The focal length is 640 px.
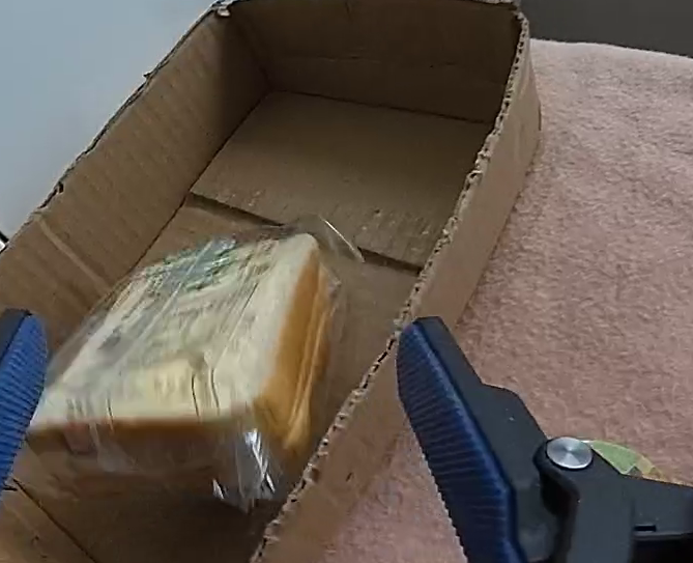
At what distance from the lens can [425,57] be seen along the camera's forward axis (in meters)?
0.263

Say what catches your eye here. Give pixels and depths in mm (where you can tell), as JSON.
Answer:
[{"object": "cardboard box", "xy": [514, 127], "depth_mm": 208}, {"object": "wrapped sandwich", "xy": [193, 365]}]

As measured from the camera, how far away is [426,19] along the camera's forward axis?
244 mm

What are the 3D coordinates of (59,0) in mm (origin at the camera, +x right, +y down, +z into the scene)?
(-170, -167, 328)

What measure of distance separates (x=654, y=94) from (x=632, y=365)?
0.407 ft

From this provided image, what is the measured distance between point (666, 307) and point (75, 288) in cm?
24.3

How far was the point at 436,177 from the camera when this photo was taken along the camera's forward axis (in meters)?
0.264

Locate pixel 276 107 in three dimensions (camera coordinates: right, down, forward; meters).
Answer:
(-0.036, -0.090, 0.321)

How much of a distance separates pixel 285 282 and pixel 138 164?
0.116 m

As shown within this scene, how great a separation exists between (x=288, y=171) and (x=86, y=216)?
9.5 centimetres

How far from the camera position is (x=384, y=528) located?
0.200m

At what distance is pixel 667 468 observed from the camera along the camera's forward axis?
0.181 metres

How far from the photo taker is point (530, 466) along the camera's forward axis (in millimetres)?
86

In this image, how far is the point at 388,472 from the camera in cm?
21.0

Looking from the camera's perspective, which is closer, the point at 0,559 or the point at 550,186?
the point at 0,559

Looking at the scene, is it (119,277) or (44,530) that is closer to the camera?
(44,530)

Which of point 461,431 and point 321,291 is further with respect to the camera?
point 321,291

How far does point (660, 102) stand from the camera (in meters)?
0.249
